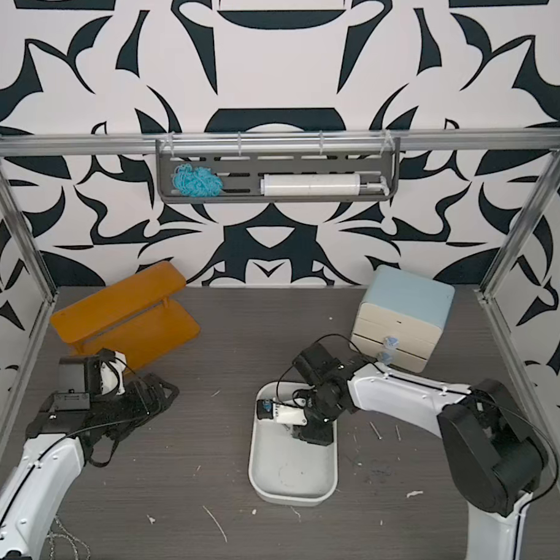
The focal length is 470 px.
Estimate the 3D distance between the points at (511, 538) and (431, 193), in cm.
74.0
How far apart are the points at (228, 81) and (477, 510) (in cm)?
80.9
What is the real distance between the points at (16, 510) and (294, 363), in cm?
49.0
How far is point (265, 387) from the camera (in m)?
0.952
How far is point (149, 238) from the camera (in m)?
1.147
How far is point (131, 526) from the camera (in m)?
0.849
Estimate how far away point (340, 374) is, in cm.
71.6
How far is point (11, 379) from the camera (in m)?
1.098
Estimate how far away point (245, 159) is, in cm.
95.1
